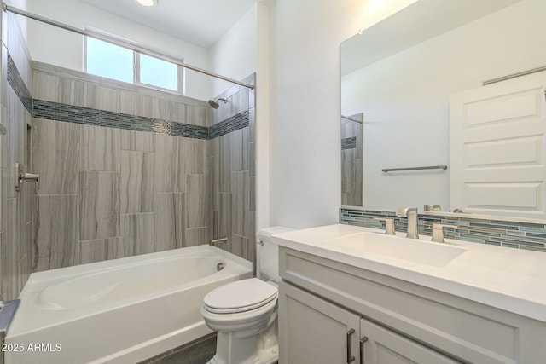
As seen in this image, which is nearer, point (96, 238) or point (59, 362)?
point (59, 362)

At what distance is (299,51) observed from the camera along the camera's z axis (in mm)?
1791

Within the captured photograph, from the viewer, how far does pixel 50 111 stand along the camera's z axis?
6.32 ft

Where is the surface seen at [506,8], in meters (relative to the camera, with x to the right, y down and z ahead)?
(0.93, -0.69, 0.95)

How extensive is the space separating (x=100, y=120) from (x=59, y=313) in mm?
1556

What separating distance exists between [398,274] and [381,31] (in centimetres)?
129

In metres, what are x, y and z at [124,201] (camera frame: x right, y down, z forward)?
(-1.41, 0.19, 2.25)

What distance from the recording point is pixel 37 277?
1.84 m

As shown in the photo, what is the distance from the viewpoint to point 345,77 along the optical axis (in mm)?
1491

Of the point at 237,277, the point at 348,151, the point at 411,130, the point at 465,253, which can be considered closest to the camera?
the point at 465,253

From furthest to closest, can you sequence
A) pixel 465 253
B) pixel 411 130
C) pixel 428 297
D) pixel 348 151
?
1. pixel 348 151
2. pixel 411 130
3. pixel 465 253
4. pixel 428 297

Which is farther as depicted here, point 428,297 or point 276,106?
point 276,106

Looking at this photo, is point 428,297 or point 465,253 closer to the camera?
point 428,297

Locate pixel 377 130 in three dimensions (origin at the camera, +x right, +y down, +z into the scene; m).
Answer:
(0.61, -0.30, 1.38)

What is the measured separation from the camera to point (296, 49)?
181 centimetres

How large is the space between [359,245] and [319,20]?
1502 millimetres

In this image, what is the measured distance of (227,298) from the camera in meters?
1.41

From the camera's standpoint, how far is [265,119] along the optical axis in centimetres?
213

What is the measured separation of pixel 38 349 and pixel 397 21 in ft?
8.29

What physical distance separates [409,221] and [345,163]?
0.52 metres

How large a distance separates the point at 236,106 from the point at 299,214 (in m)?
1.26

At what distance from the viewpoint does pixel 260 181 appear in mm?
2096

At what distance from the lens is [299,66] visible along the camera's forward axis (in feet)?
5.86
